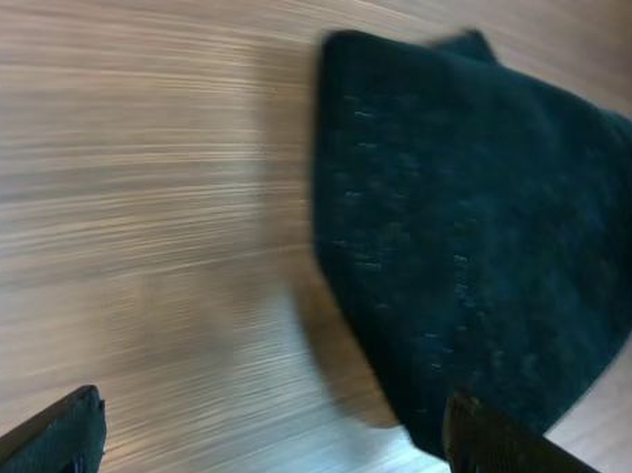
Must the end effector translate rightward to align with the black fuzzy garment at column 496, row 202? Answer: yes
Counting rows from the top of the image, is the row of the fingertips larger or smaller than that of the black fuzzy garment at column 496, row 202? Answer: larger
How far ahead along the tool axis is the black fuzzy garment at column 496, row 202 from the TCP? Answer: ~23.6 cm
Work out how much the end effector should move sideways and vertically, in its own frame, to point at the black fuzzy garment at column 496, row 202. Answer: right by 15.9 cm, down by 4.0 cm
